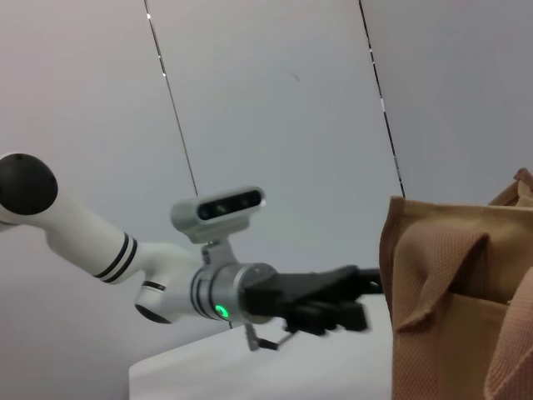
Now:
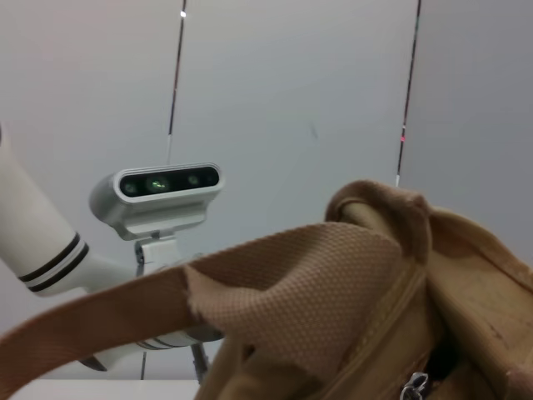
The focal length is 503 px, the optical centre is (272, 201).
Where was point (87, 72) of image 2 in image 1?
[92, 97]
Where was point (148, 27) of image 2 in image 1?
[126, 41]
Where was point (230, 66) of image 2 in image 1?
[205, 49]
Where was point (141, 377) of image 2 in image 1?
[231, 328]
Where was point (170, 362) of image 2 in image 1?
hidden
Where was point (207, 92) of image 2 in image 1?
[195, 78]
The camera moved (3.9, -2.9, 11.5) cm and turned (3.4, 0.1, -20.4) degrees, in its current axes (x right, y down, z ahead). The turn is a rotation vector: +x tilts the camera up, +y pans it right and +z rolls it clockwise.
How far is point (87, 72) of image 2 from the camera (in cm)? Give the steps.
Match in image 1: (92, 97)
Lens distortion: small
With the camera's turn undone = (92, 97) rotated by (-3.4, -0.1, 20.4) degrees = (135, 72)
Shift in x = 135 - 87 = 48 px
Pixels from centre = 135 - 272 = -137 px
Depth = (focal length * move right - pixels from centre * move ahead) / shift = (503 * 3.9 - (-137) * 11.5) / 48 = (1961.7 - (-1575.5)) / 48 = 3537.2 / 48 = 73.7 cm
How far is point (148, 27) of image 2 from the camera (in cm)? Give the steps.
Match in image 1: (126, 41)
Lens distortion: small
With the camera's turn undone = (126, 41) rotated by (-3.4, -0.1, 20.4) degrees = (186, 33)
Shift in x = 186 - 148 = 38 px
Pixels from centre = 186 - 272 = -86 px
Depth = (focal length * move right - pixels from centre * move ahead) / shift = (503 * 3.9 - (-86) * 11.5) / 38 = (1961.7 - (-989)) / 38 = 2950.7 / 38 = 77.6 cm
